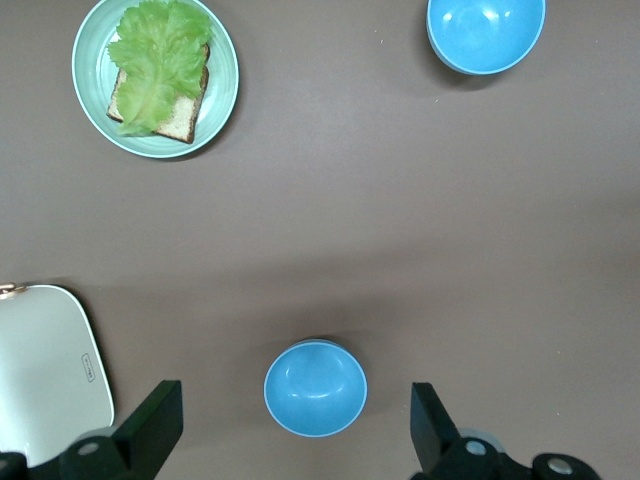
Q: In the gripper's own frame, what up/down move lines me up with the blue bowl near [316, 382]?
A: Down: 6.5 in.
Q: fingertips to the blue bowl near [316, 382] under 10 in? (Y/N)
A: N.
